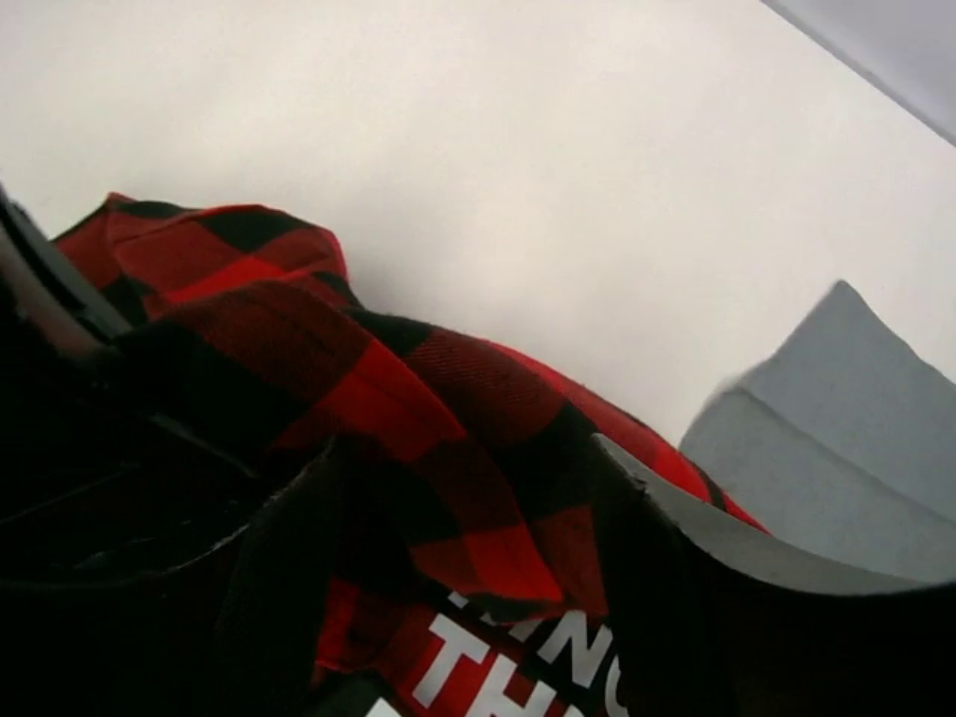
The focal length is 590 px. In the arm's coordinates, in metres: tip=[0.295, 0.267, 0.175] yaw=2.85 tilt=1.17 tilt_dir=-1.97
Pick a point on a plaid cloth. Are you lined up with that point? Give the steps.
Plaid cloth: pixel (254, 342)
Spot straight below the gripper: (463, 442)
Error right in the image ≈ -0.048 m
Error up in the image ≈ 0.014 m
Image right, in the arm's axes = (cos(yaw), sin(yaw)) = (cos(2.85), sin(2.85)) = (-0.958, 0.287)
Image up, in the arm's axes = (-sin(yaw), cos(yaw)) = (-0.287, -0.958)
Move = error right × image right + error up × image up = -0.048 × (-0.958, 0.287) + 0.014 × (-0.287, -0.958) = (0.042, -0.027) m
Target = tip + move = (0.295, 0.267) + (0.042, -0.027) = (0.337, 0.240) m
Length of the move = √(0.042² + (-0.027)²) = 0.050 m
Lined up (within 0.02 m)? 0.050 ≥ 0.02, so no
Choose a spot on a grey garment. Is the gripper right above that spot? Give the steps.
Grey garment: pixel (831, 441)
Spot straight below the gripper: (463, 442)
Error right in the image ≈ 0.274 m
Error up in the image ≈ 0.033 m
Image right, in the arm's axes = (cos(yaw), sin(yaw)) = (cos(2.85), sin(2.85)) = (-0.958, 0.287)
Image up, in the arm's axes = (-sin(yaw), cos(yaw)) = (-0.287, -0.958)
Move = error right × image right + error up × image up = 0.274 × (-0.958, 0.287) + 0.033 × (-0.287, -0.958) = (-0.272, 0.047) m
Target = tip + move = (0.295, 0.267) + (-0.272, 0.047) = (0.023, 0.314) m
Length of the move = √((-0.272)² + 0.047²) = 0.276 m
Lined up (within 0.02 m)? 0.276 ≥ 0.02, so no
